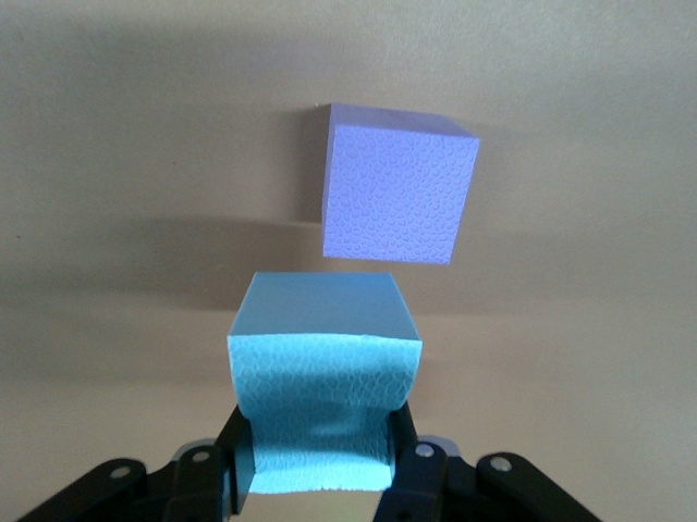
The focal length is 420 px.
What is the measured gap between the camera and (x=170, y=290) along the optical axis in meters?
0.267

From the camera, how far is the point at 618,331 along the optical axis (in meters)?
0.307

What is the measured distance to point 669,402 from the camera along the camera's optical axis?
1.144 ft

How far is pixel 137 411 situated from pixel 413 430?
0.266m

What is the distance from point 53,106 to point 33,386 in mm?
205

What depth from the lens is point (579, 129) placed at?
0.763 feet

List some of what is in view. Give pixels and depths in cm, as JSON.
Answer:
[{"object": "purple block", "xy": [396, 191], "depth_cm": 17.9}, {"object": "blue block", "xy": [322, 326], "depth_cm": 13.7}]

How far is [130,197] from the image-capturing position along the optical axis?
23.6 cm

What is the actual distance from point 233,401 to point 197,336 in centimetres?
6.5

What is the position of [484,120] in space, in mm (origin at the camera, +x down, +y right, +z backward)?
(-77, 72, -227)

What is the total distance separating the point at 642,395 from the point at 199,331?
351 mm

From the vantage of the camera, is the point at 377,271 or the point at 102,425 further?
the point at 102,425

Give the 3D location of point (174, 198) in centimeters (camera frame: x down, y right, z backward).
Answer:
(-3.6, -10.0, -23.8)

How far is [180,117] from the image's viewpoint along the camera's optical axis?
0.217m

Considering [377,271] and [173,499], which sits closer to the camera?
[173,499]

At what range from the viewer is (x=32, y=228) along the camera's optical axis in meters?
0.241

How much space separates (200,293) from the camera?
27.0 cm
